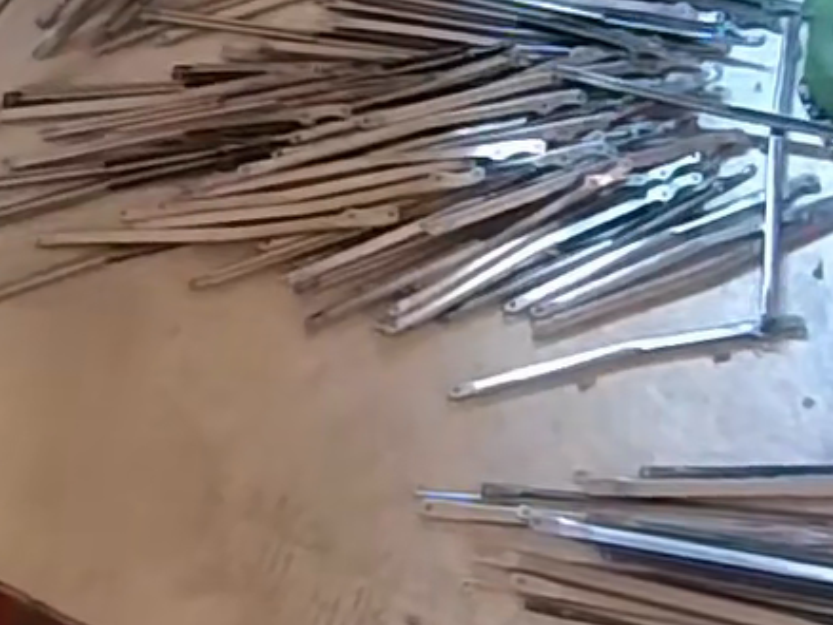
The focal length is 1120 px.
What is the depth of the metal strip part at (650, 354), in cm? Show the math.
Opposite edges: (456, 387), (806, 328)
Actual span ≈ 9.5 cm
Apparent span = √((806 − 456)² + (387 − 328)²) = 355 px
Depth = focal length × actual span / apparent span = 1120 × 9.5 / 355 = 30.0 cm
